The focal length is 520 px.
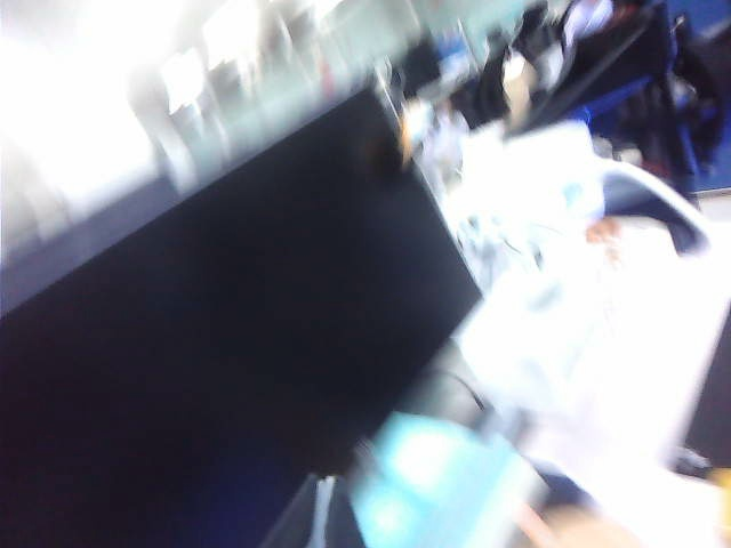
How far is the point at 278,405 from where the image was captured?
1.453ft

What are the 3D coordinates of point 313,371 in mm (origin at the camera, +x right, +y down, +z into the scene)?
(-56, 87, 468)

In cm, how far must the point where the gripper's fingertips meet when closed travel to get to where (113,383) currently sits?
32.4

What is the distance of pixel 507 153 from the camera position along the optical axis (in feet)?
0.83

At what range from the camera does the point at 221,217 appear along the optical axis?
16.79 inches

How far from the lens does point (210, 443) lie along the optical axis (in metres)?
0.40

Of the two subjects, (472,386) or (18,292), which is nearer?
(18,292)

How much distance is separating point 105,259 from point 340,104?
0.27 m

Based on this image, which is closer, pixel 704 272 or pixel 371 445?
pixel 371 445

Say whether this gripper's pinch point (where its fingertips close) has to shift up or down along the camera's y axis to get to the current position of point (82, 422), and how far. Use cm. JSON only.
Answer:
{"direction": "down", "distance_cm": 6.2}

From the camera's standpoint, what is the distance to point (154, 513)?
0.37 metres

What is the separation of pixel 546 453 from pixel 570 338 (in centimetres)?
15.3

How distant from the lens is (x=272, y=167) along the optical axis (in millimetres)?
460

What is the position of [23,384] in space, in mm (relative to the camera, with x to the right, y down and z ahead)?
(-225, 70, 333)

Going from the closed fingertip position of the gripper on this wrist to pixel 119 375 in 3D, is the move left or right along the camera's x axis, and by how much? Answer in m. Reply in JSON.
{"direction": "left", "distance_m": 0.172}

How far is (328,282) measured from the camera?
0.49 metres

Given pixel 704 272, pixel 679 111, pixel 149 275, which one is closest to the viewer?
pixel 679 111

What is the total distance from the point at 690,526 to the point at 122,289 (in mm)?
551

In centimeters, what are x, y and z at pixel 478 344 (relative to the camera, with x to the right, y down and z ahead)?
(14.2, 9.5, 71.5)

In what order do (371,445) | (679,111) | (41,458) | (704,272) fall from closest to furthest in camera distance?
1. (679,111)
2. (41,458)
3. (371,445)
4. (704,272)

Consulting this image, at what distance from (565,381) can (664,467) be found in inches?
5.77

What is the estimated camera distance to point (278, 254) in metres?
0.46

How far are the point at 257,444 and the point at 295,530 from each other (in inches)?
14.59

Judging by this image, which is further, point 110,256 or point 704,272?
point 704,272

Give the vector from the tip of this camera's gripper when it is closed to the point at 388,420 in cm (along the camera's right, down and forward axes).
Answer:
(2.3, 10.7, 42.4)

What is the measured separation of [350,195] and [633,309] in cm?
55.3

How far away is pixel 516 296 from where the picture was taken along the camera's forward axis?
72.8 centimetres
